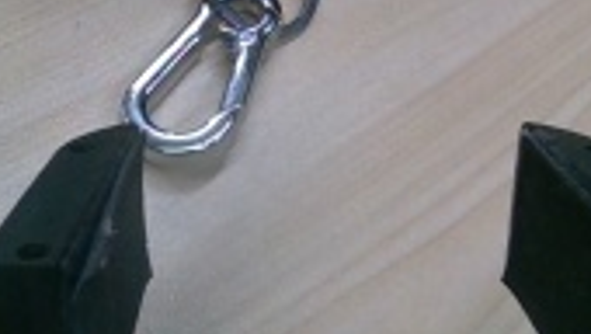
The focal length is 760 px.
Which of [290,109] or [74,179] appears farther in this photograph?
[290,109]

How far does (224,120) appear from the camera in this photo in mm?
154

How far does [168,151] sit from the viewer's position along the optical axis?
0.149m

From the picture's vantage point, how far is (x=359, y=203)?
0.160 meters

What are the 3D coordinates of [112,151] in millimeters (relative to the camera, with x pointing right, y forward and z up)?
(-23, 93, 2)

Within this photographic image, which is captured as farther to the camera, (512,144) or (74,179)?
(512,144)

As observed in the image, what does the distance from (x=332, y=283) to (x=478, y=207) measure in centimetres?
4.0

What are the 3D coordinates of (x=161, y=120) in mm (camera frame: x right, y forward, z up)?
(-28, 155, 10)

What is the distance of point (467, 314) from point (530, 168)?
0.215ft

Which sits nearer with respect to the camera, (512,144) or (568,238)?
(568,238)

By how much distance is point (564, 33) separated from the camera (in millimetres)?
199

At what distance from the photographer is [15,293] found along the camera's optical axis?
70 mm

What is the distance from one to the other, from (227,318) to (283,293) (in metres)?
0.012

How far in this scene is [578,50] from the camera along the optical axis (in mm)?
198

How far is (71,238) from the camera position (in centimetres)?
7.4

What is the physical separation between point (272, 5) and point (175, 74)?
2.8 cm

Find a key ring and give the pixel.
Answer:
(210, 57)

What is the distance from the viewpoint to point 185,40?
16.1 cm
